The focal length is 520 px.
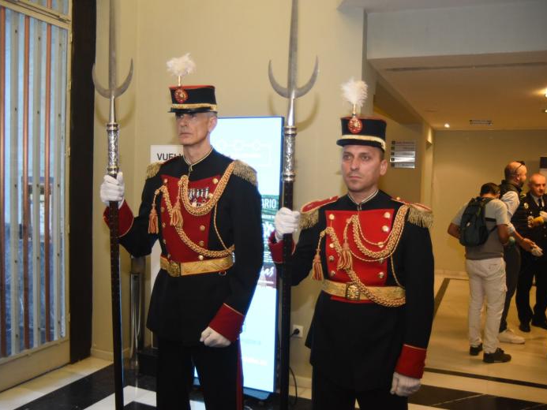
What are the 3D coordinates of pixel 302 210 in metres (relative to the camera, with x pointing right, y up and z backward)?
(0.12, -0.02, -2.09)

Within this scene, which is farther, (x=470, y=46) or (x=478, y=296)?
(x=478, y=296)

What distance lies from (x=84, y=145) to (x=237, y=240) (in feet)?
7.60

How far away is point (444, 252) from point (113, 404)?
6644mm

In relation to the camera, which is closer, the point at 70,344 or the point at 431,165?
the point at 70,344

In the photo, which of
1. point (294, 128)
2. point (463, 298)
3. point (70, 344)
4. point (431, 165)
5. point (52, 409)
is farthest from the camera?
point (431, 165)

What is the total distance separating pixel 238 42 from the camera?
3582 mm

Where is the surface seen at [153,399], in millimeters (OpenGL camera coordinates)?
(-760, -1232, -3319)

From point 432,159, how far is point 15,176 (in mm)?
6941

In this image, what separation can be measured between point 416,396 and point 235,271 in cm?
217

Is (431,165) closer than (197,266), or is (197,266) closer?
(197,266)

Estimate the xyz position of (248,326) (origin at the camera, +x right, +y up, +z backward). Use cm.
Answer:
(-16, -76, -328)

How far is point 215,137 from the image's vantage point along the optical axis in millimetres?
3349

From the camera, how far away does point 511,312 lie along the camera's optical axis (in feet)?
20.2

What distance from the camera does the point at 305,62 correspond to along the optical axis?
3.42 m

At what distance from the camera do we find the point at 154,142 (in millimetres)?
3853

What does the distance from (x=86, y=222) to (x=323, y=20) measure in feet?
7.25

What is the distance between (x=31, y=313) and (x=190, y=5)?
2.39 m

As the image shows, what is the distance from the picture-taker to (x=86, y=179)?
3.84 metres

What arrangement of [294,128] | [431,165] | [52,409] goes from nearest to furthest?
[294,128] → [52,409] → [431,165]

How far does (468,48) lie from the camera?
329 cm

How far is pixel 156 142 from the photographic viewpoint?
151 inches

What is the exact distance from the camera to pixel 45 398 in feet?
10.7
